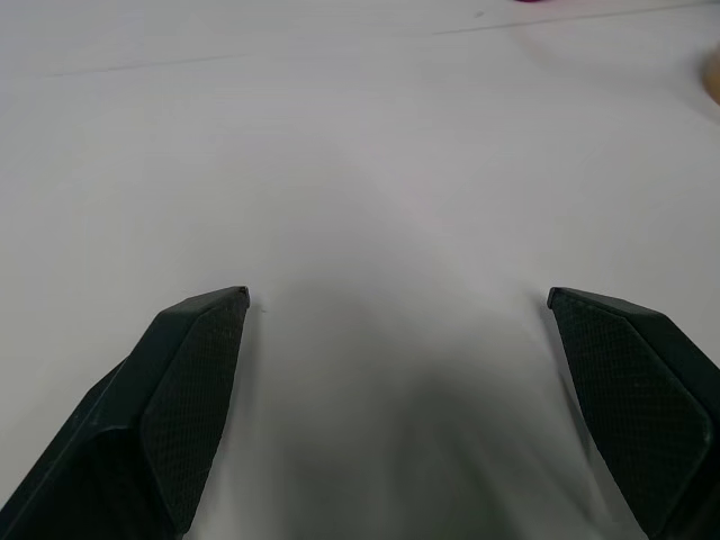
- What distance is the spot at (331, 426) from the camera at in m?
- 0.093 m
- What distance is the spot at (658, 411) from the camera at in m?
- 0.064 m
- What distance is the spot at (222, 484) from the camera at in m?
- 0.085 m
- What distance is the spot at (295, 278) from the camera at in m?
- 0.118 m
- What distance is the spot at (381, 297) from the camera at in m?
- 0.115 m
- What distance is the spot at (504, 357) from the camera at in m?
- 0.104 m
